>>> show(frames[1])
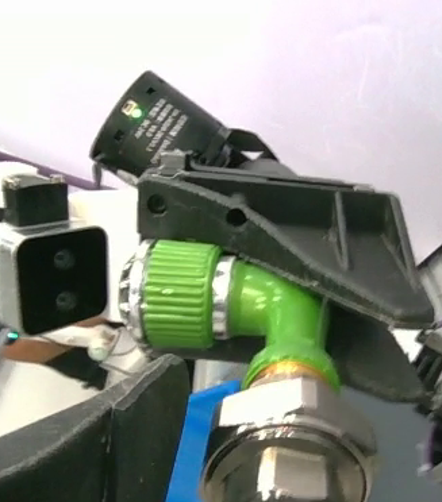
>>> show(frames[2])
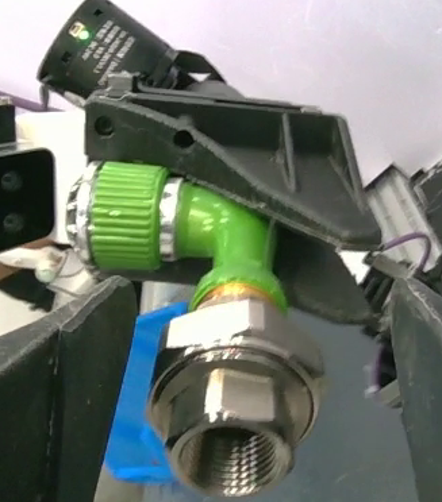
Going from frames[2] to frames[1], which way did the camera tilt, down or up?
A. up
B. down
A
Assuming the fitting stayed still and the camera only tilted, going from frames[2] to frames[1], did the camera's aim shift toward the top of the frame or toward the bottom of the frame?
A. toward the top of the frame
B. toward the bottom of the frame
A
